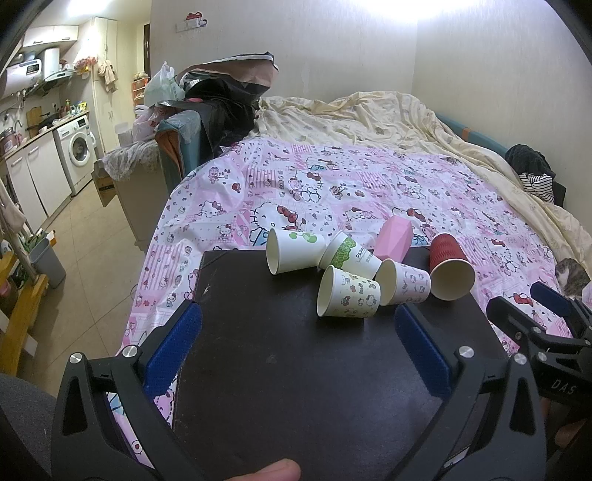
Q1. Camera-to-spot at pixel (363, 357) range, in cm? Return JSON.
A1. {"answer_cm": 25.6}

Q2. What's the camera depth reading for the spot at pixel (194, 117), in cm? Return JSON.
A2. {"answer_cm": 53.3}

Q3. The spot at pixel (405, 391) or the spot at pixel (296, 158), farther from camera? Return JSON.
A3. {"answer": "spot at pixel (296, 158)"}

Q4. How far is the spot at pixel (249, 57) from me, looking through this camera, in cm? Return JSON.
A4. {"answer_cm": 90.3}

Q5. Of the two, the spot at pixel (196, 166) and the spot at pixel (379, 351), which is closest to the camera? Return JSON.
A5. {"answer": "spot at pixel (379, 351)"}

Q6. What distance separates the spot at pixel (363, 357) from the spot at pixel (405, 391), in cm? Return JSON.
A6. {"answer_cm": 7.6}

